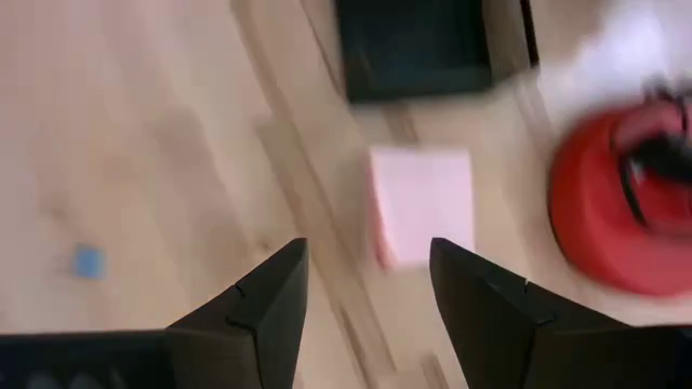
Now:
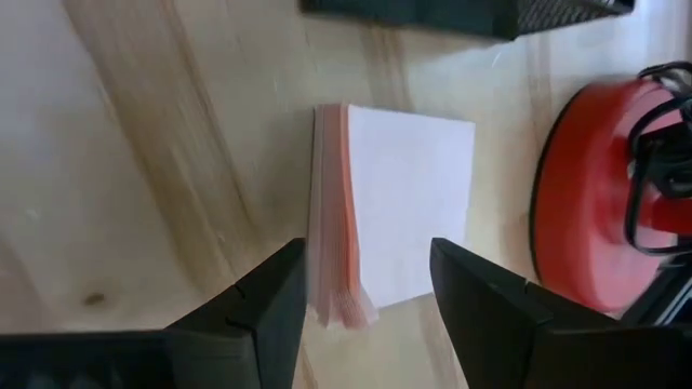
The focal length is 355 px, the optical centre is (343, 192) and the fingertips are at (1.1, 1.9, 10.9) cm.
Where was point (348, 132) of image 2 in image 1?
[374, 171]
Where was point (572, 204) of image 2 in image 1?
[577, 203]
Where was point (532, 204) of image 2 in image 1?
[548, 206]
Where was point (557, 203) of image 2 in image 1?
[567, 203]
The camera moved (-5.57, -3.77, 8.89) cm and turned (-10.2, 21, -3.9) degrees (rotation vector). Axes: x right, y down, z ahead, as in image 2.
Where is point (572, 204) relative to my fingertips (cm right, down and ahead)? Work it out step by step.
Same point in image 1: (577, 203)
Lens distortion: small
With the camera's turn undone = (577, 203) rotated by (10.2, -21, 3.9) degrees = (423, 152)
Shift in x = 423 − 572 = -149 px
Pixels from centre = 423 − 343 = 80 px
Depth = (focal length × move right − pixels from centre × move ahead) ÷ shift = (355 × (-5.57) − 80 × 8.89) ÷ (-149) = (-1977.35 − 711.2) ÷ (-149) = -2688.55 ÷ (-149) = 18.0 cm
Right of the camera ≈ 11.8 cm
Down from the camera ≈ 0.6 cm
Offset = (right, down, depth) − fingertips = (11.8, 0.6, 18.0) − (1.1, 1.9, 10.9) = (10.7, -1.3, 7.1) cm
If I closed now, would that point be between the fingertips? no
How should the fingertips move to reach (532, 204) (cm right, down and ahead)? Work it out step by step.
Same point in image 1: (548, 206)
Lens distortion: small
With the camera's turn undone = (548, 206) rotated by (10.2, -21, 3.9) degrees = (401, 152)
Shift in x = 401 − 532 = -131 px
Pixels from centre = 401 − 343 = 58 px
Depth = (focal length × move right − pixels from centre × move ahead) ÷ shift = (355 × (-5.57) − 58 × 8.89) ÷ (-131) = (-1977.35 − 515.62) ÷ (-131) = -2492.97 ÷ (-131) = 19.0 cm
Right of the camera = (x − centre x) × depth ÷ focal length = (532 − 343) × 19.0 ÷ 355 = 10.1 cm
Down from the camera = (y − centre y) × depth ÷ focal length = (204 − 192) × 19.0 ÷ 355 = 0.6 cm
Offset = (right, down, depth) − fingertips = (10.1, 0.6, 19.0) − (1.1, 1.9, 10.9) = (9.0, -1.3, 8.1) cm
If I closed now, would that point be between the fingertips? no
